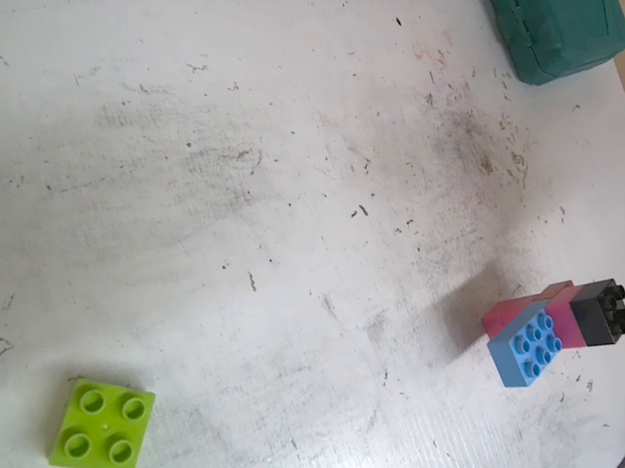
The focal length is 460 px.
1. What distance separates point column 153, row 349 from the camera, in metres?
It's 0.232 m away.
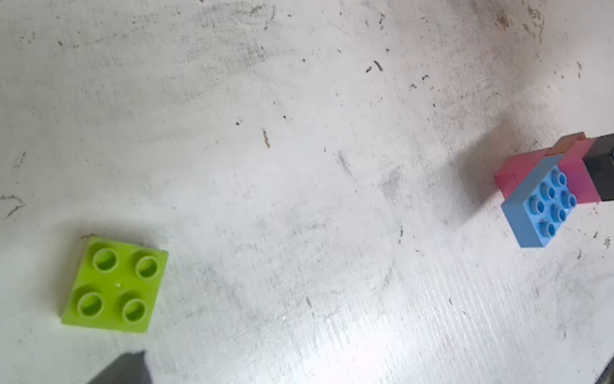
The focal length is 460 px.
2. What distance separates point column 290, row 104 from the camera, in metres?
It's 0.274 m away.
